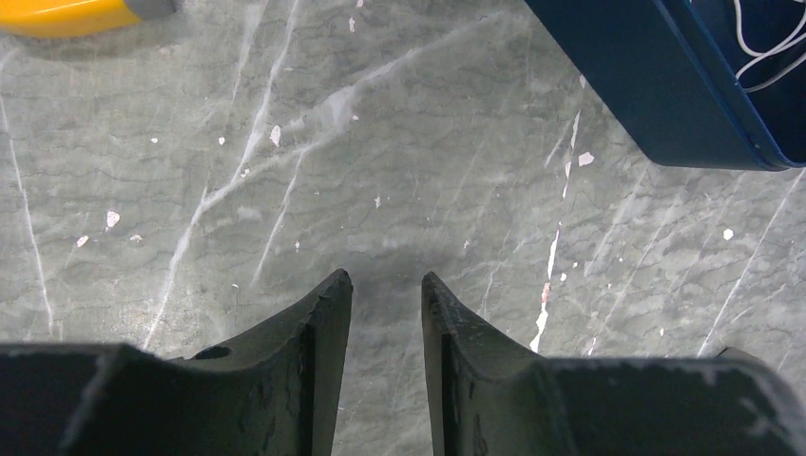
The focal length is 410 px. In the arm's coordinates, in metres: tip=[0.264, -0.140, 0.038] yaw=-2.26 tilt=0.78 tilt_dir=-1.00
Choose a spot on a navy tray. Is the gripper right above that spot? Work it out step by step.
Navy tray: pixel (653, 51)
Going straight down, the gripper lands at: (366, 259)
Error right in the image ≈ 0.100 m
Error up in the image ≈ 0.083 m
Image right, in the arm's axes = (cos(yaw), sin(yaw)) = (cos(-2.26), sin(-2.26)) = (-0.636, -0.772)
Image up, in the arm's axes = (-sin(yaw), cos(yaw)) = (0.772, -0.636)
Move = error right × image right + error up × image up = 0.100 × (-0.636, -0.772) + 0.083 × (0.772, -0.636) = (0.000, -0.130) m
New position = tip + move = (0.264, -0.140) + (0.000, -0.130) = (0.264, -0.270) m
Length of the move = √(0.000² + (-0.130)²) = 0.130 m
Lined up (within 0.02 m)? 0.130 ≥ 0.02, so no
